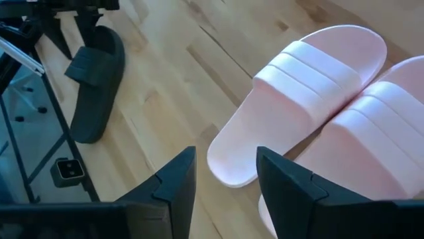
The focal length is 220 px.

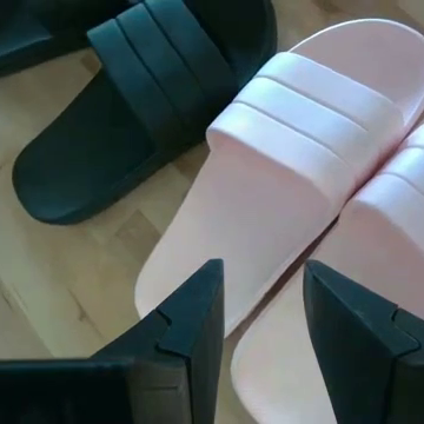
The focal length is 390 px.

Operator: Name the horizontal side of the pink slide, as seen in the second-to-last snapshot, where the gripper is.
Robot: left
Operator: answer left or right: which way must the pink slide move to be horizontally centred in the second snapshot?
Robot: left
